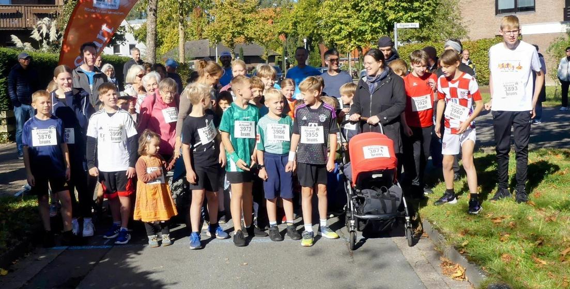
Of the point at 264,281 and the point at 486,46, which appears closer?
the point at 264,281

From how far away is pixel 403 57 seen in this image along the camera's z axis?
37.2 m

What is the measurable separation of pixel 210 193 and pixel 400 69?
10.3ft

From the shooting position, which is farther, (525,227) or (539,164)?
(539,164)

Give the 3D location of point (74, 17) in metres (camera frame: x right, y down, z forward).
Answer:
(-3.73, -2.25, 10.65)

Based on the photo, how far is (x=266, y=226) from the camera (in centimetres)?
761

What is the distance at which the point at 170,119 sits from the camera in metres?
7.67

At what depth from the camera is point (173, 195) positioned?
24.7 ft

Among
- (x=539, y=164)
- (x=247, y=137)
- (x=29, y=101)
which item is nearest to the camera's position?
(x=247, y=137)

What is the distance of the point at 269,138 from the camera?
7031mm

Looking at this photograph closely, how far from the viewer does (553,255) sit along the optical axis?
5641 millimetres

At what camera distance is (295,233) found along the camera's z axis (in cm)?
716

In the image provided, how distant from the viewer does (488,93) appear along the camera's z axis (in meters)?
25.2

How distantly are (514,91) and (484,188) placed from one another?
1.75 m

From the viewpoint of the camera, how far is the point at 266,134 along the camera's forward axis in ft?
23.0

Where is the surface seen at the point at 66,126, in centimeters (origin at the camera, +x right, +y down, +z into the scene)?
(-271, -22, 748)

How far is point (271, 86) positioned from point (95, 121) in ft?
7.56

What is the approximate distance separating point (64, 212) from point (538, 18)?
40.1 metres

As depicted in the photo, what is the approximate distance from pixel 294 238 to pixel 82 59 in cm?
490

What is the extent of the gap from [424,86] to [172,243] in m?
3.87

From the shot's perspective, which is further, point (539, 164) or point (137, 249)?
point (539, 164)

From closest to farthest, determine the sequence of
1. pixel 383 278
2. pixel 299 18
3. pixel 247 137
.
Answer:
pixel 383 278 → pixel 247 137 → pixel 299 18

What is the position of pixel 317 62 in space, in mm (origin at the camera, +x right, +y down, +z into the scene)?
(4054, -10263, 74938)
